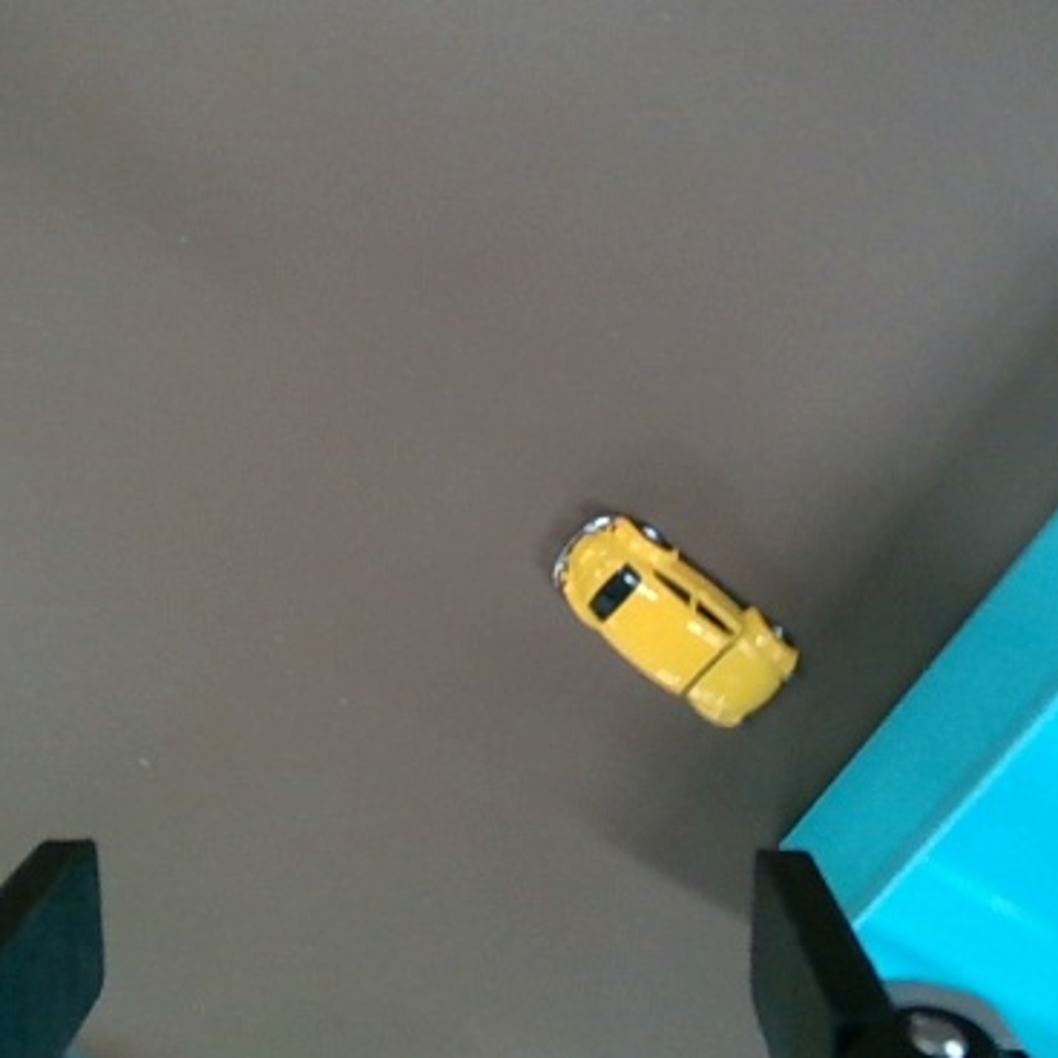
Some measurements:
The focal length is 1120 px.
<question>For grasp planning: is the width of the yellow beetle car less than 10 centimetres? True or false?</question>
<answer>True</answer>
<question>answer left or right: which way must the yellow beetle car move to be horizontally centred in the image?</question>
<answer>Left</answer>
